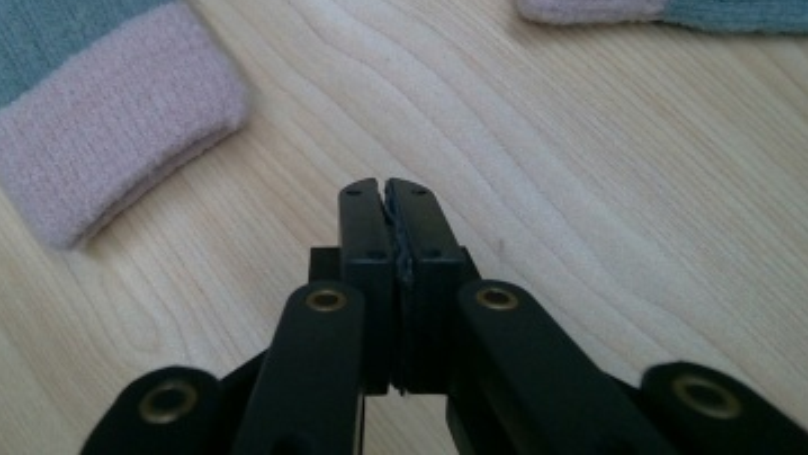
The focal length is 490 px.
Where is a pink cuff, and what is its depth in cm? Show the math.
Pixel: (140, 100)
Edge pixels: (11, 197), (217, 47)
Span in the image = √((217 − 11)² + (197 − 47)²) = 255 px
Real span ≈ 8.1 cm
Distance = focal length × real span / span in the image = 490 × 8.1 / 255 = 15.6 cm
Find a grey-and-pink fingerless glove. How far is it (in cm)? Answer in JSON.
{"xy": [52, 43], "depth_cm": 16.9}
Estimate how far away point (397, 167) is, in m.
0.17
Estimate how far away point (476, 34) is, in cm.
17.9
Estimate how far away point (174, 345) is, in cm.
15.5
